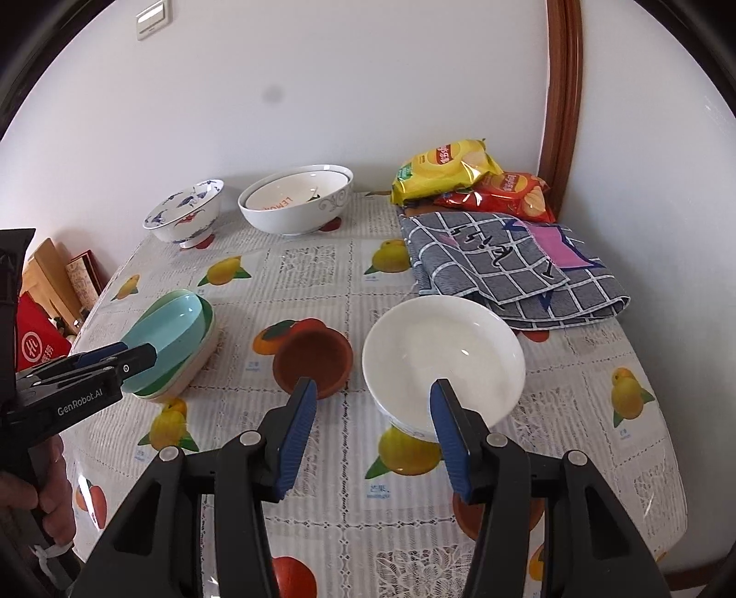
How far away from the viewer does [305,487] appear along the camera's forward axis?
18.9 cm

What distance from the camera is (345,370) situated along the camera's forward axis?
0.758ft

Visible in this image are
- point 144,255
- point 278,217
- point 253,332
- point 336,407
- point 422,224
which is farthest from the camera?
point 144,255

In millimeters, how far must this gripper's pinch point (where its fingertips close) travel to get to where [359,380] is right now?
131

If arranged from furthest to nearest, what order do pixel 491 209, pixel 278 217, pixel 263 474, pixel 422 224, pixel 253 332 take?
pixel 491 209 → pixel 278 217 → pixel 422 224 → pixel 253 332 → pixel 263 474

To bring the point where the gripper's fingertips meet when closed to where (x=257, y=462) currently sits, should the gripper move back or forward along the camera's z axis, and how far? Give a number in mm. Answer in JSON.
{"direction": "back", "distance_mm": 60}

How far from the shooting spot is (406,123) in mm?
456

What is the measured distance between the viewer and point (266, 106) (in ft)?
1.330

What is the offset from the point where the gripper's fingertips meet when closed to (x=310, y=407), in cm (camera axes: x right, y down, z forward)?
(-2.5, -0.1, -2.7)

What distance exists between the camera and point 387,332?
228mm

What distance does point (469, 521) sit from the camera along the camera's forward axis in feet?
0.477

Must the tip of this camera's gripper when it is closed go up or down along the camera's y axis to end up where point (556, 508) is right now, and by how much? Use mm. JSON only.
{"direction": "down", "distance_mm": 17}

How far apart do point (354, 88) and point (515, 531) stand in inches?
23.16

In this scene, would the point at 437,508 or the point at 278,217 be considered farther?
the point at 278,217

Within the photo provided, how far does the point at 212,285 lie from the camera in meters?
0.362

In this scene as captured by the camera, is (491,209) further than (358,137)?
No

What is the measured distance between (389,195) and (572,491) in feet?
1.786

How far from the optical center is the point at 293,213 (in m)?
0.366

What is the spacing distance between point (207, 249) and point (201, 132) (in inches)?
10.38

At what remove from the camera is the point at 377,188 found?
21.69 inches

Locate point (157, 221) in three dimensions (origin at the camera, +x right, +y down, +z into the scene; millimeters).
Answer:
(-438, -187, 428)

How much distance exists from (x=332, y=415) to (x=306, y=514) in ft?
0.297

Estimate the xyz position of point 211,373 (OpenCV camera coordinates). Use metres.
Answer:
(-0.176, 0.064, 0.266)

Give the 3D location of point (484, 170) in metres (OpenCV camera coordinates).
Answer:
(0.164, -0.213, 0.360)

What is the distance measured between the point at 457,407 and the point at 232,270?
379mm

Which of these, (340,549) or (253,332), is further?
(253,332)

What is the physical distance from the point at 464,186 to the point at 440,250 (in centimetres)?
17.9
